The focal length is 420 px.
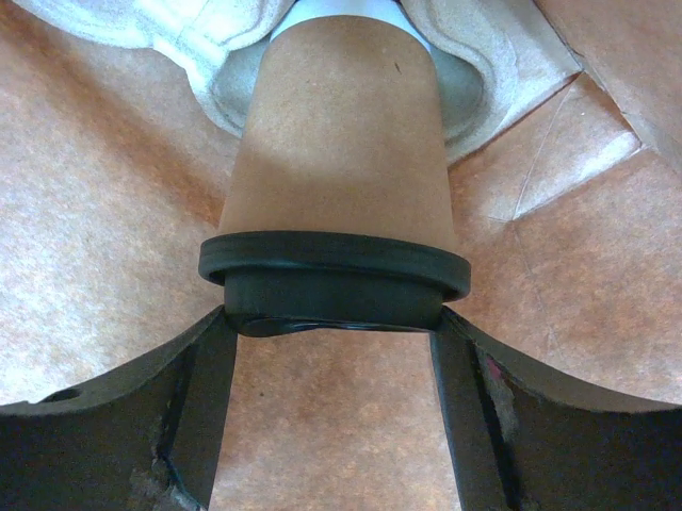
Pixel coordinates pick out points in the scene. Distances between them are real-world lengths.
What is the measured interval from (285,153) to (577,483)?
0.356 feet

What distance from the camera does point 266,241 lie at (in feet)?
0.38

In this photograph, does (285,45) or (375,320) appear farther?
(285,45)

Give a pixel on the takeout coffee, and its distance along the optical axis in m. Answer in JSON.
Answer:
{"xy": [339, 160], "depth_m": 0.125}

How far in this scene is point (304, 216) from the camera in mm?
119

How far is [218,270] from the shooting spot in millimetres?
124

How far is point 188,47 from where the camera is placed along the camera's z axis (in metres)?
0.18

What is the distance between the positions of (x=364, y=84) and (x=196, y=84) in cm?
9.3

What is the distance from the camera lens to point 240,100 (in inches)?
7.92

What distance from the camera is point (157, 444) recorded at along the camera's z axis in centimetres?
8.2

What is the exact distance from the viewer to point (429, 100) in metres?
0.15

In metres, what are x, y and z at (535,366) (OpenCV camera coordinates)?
(0.043, 0.024, 0.090)

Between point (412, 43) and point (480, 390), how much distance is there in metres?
0.13

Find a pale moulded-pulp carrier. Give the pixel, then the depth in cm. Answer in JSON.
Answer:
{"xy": [469, 75], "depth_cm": 19.2}

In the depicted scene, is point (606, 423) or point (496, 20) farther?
point (496, 20)

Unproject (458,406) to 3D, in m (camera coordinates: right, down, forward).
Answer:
(0.033, 0.041, 0.114)

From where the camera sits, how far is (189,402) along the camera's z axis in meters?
0.10

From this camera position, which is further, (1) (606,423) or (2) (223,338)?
(2) (223,338)
